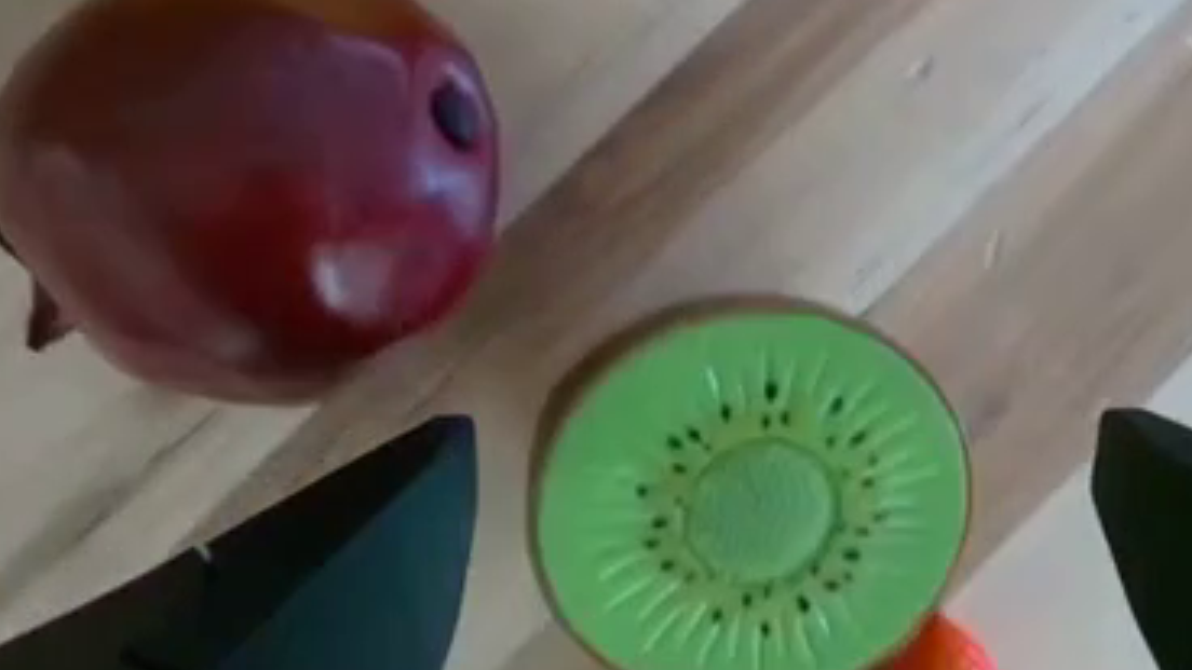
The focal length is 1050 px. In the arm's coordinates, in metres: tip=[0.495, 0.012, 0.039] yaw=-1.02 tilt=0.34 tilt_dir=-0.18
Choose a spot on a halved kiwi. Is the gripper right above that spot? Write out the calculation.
Halved kiwi: at (756, 448)
Spot straight below the gripper: (787, 429)
Error right in the picture: about -0.003 m
Error up in the picture: about -0.002 m
Picture right, in the arm's axes = (cos(yaw), sin(yaw)) = (cos(-1.02), sin(-1.02)) = (0.523, -0.852)
Picture up, in the arm's axes = (-sin(yaw), cos(yaw)) = (0.852, 0.523)
Move = error right * picture right + error up * picture up = -0.003 * (0.523, -0.852) + (-0.002) * (0.852, 0.523) = (-0.003, 0.002) m
Goal = tip + move = (0.495, 0.012) + (-0.003, 0.002) = (0.492, 0.014) m
Length of the move = sqrt((-0.003)^2 + 0.002^2) = 0.004 m
Lined up (within 0.02 m)? 0.004 < 0.02, so yes
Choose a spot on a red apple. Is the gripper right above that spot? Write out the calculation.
Red apple: at (244, 134)
Spot straight below the gripper: (787, 429)
Error right in the picture: about -0.052 m
Error up in the picture: about 0.032 m
Picture right, in the arm's axes = (cos(yaw), sin(yaw)) = (cos(-1.02), sin(-1.02)) = (0.523, -0.852)
Picture up, in the arm's axes = (-sin(yaw), cos(yaw)) = (0.852, 0.523)
Move = error right * picture right + error up * picture up = -0.052 * (0.523, -0.852) + 0.032 * (0.852, 0.523) = (0.000, 0.061) m
Goal = tip + move = (0.495, 0.012) + (0.000, 0.061) = (0.495, 0.073) m
Length of the move = sqrt(0.000^2 + 0.061^2) = 0.061 m
Lined up (within 0.02 m)? 0.061 >= 0.02, so no
